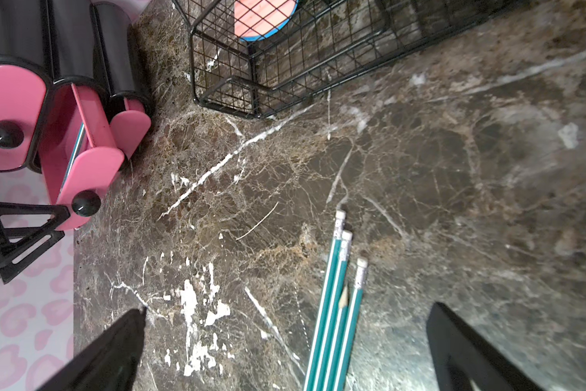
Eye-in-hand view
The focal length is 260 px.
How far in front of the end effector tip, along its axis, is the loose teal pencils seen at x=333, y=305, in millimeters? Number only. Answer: 73
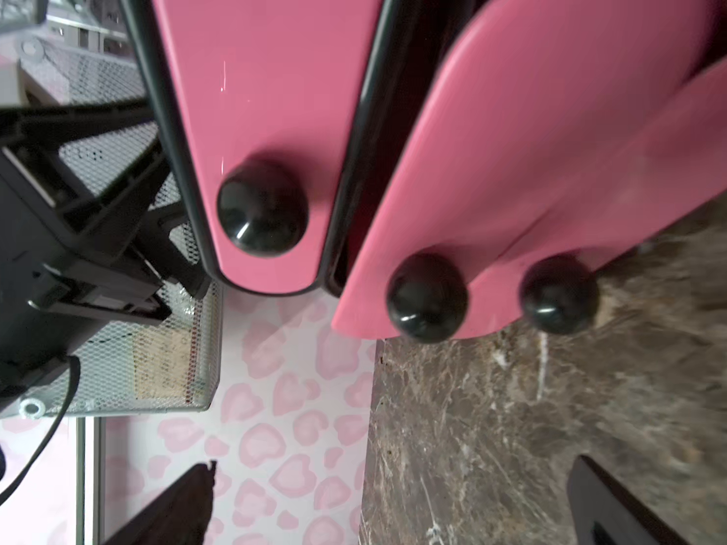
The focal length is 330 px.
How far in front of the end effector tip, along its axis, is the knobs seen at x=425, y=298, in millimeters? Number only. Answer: 35
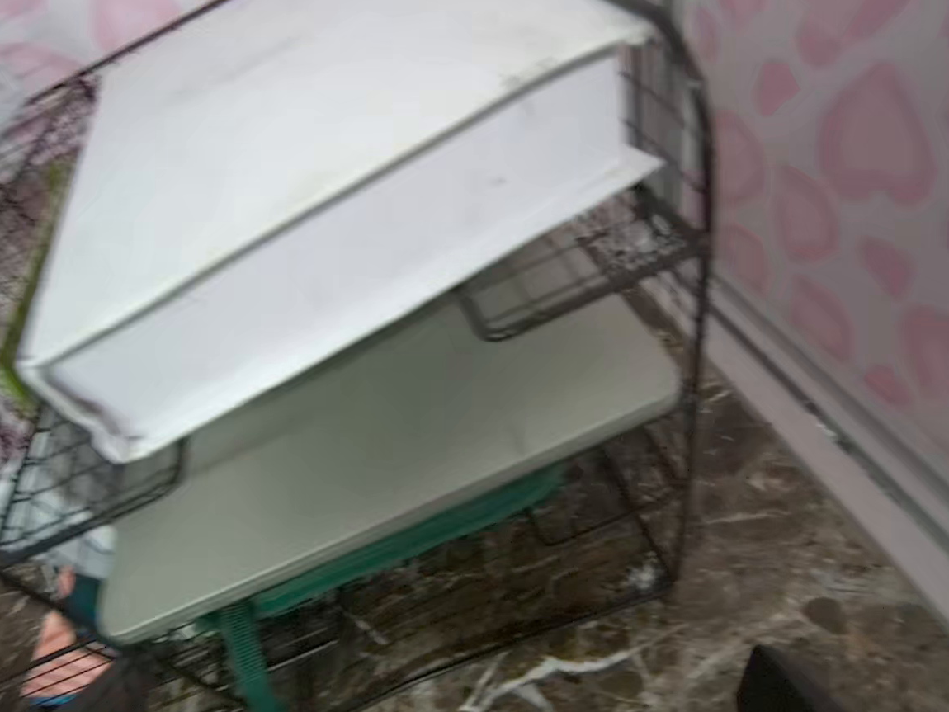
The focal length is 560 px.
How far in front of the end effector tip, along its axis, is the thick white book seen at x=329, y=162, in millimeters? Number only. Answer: 90
